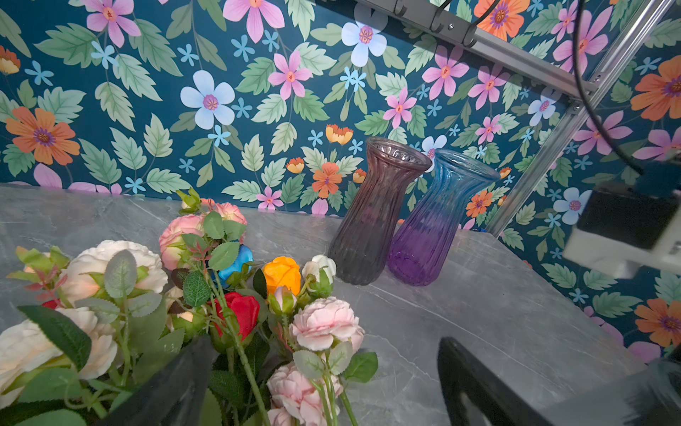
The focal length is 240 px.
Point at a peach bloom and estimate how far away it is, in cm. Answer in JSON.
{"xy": [327, 320], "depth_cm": 22.4}
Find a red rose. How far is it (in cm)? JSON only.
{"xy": [244, 305], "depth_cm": 28.0}
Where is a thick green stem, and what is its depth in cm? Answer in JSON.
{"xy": [346, 405], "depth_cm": 25.0}
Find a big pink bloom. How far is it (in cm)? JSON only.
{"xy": [107, 15], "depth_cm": 33.5}
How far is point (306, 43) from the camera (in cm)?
41.1
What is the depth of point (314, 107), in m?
0.47
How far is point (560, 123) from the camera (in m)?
0.63
